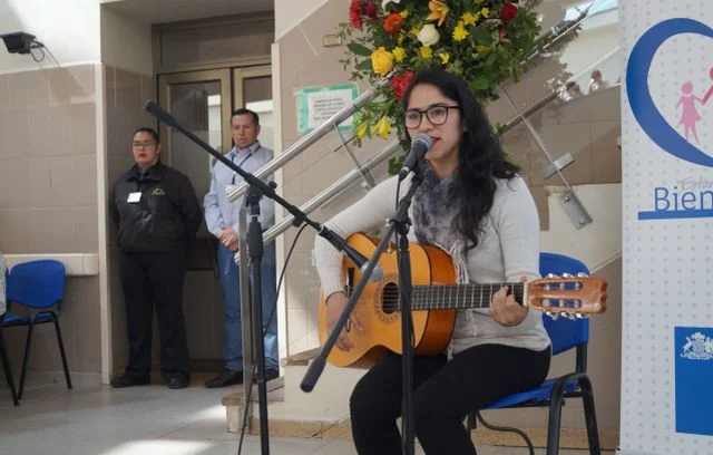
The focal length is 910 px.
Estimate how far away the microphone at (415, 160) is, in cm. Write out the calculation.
Edges: (421, 134), (402, 180)
Real size across the view ≈ 11.1 cm
Apparent size = √((421 − 402)² + (180 − 134)²) = 50 px
Distance = focal length × real size ÷ apparent size = 910 × 11.1 ÷ 50 = 202.0 cm
